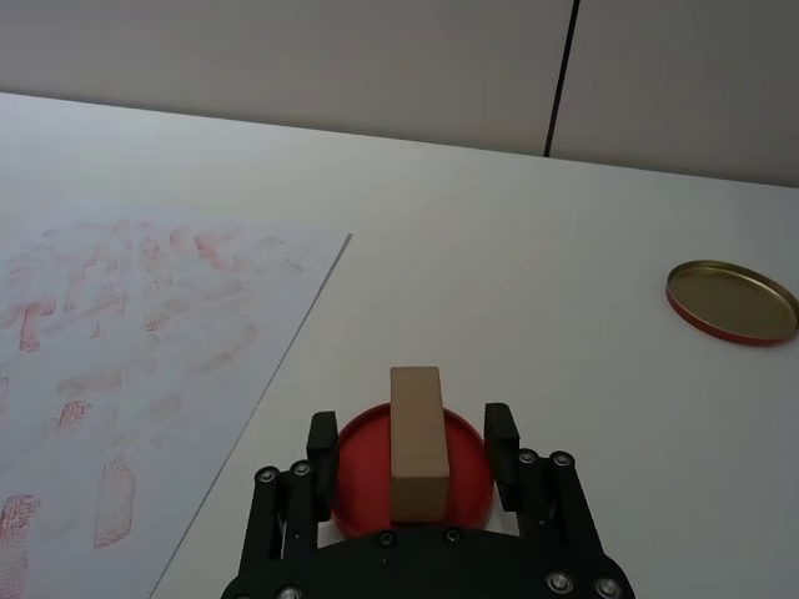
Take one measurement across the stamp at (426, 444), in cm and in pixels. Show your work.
True span ≈ 1.7 cm
Opposite edges: (391, 445), (446, 444)
Span in pixels = √((446 - 391)² + (445 - 444)²) = 55 px
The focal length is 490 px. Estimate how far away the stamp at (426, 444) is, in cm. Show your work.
Distance = focal length × true span / span in pixels = 490 × 1.7 / 55 = 15.1 cm
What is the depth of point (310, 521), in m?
0.133
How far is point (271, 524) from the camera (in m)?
0.133
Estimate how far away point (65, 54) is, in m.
0.463
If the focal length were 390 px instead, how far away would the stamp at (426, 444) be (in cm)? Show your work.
Distance = focal length × true span / span in pixels = 390 × 1.7 / 55 = 12.1 cm
